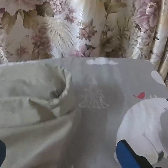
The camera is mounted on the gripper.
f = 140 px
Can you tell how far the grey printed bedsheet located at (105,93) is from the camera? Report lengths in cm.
26.3 centimeters
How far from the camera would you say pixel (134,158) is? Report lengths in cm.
8.2 centimeters
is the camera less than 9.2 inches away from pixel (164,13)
Nope
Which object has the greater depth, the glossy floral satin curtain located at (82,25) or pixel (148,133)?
The glossy floral satin curtain located at (82,25)
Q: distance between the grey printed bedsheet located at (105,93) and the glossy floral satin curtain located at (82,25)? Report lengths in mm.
199 millimeters
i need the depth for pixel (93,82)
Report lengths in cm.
28.8 centimeters
